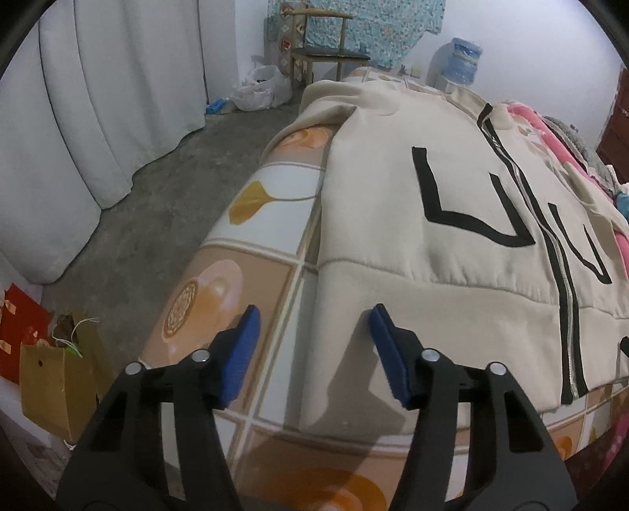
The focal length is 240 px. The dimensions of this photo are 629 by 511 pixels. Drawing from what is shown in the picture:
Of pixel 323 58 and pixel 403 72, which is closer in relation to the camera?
pixel 323 58

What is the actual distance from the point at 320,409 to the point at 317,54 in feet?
4.972

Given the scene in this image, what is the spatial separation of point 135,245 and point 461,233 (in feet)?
3.139

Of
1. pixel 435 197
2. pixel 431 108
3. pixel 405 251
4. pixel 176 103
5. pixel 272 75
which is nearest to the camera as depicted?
pixel 405 251

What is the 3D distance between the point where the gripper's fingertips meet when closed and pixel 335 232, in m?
0.047

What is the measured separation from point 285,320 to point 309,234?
0.177ft

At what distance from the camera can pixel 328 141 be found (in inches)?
8.37

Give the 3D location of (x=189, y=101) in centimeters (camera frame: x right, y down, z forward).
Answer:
(-73.5, -86.7, 106.9)

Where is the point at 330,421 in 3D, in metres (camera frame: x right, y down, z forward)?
(0.006, 0.072, 0.084)

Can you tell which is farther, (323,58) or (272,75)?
(272,75)

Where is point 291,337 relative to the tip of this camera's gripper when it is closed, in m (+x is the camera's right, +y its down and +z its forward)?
(-0.011, 0.007, -0.019)

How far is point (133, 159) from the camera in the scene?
0.868 metres

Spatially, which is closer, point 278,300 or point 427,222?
point 278,300

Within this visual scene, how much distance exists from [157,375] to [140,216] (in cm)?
100.3

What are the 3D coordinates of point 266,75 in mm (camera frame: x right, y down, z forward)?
(-360, -1276, 1401)

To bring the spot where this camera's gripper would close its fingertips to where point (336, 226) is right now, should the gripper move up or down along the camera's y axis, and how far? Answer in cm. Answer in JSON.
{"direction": "up", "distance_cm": 4.9}

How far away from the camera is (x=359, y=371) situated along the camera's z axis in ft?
0.314

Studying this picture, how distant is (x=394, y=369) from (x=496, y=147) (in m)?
0.374

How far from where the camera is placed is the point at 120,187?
818mm

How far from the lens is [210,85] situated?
132.9 cm

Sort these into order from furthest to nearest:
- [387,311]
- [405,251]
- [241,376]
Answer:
[405,251] → [387,311] → [241,376]

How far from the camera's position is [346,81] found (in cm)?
35.8

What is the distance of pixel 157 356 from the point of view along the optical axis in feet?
0.333

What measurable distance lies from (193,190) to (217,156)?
9.94 inches

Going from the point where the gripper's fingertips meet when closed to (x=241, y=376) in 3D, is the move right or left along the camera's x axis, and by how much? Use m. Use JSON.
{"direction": "left", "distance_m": 0.028}

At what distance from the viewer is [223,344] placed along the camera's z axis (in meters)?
0.081

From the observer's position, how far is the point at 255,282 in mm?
127
